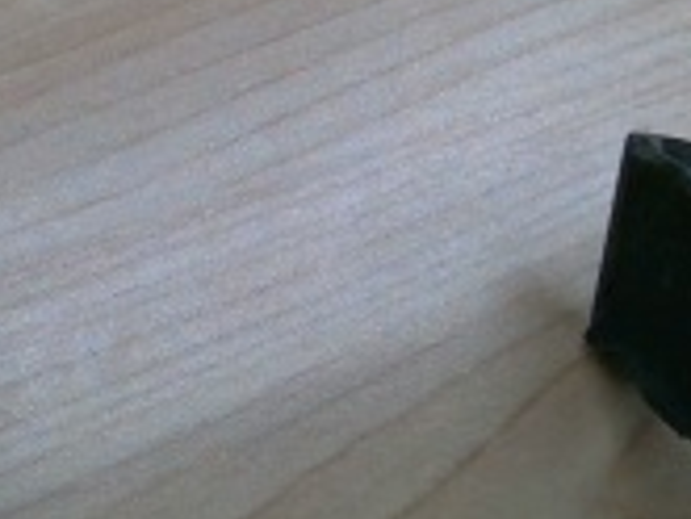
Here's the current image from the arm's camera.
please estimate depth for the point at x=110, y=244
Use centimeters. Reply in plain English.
The point at x=110, y=244 is at a depth of 10.2 cm.
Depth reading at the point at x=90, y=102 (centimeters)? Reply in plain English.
In camera coordinates, the point at x=90, y=102 has a depth of 10.8 cm.
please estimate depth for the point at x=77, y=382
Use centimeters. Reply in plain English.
From where the picture was taken, the point at x=77, y=382 is about 9.6 cm away.
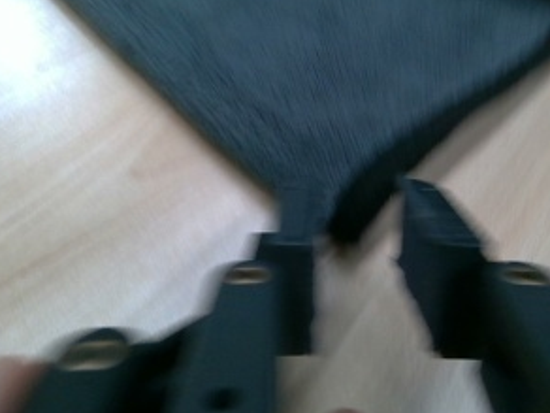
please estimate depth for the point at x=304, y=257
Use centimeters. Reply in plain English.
The point at x=304, y=257 is at a depth of 7.5 cm.
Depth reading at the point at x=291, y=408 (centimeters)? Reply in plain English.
In camera coordinates, the point at x=291, y=408 has a depth of 10.0 cm.
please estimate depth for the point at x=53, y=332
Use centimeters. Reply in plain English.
From where the picture was taken, the point at x=53, y=332 is about 10.5 cm away.
